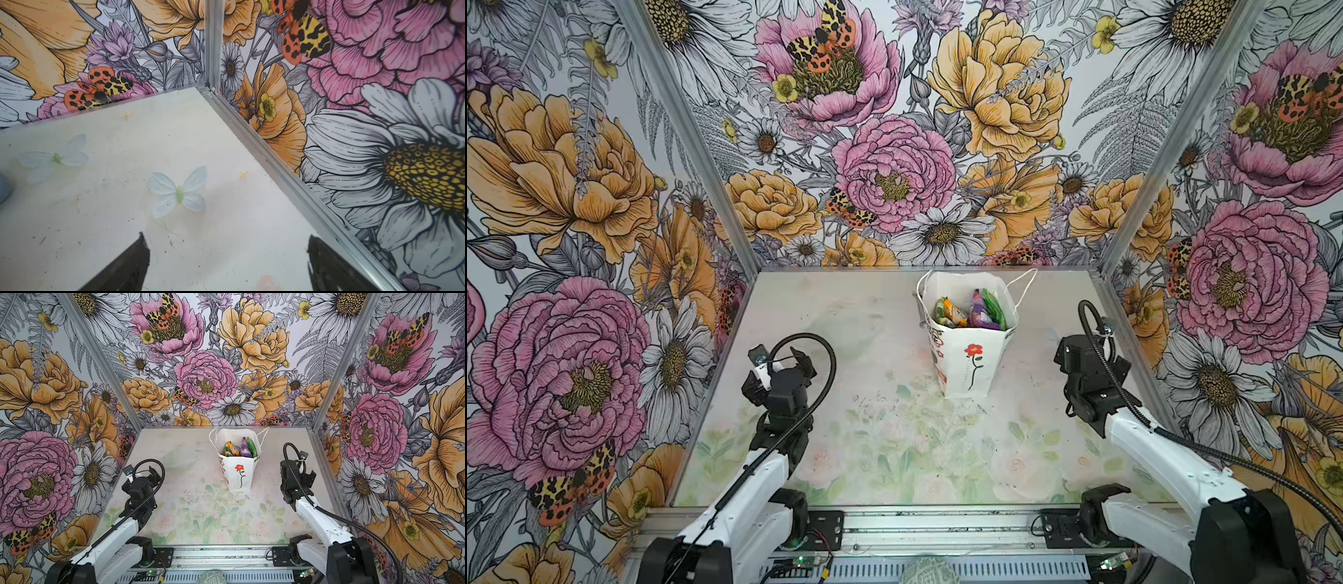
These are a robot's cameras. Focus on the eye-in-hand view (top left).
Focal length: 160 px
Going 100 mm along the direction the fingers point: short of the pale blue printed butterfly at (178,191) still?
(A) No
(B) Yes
B
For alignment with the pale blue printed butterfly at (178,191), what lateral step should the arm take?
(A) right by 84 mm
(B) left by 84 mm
B
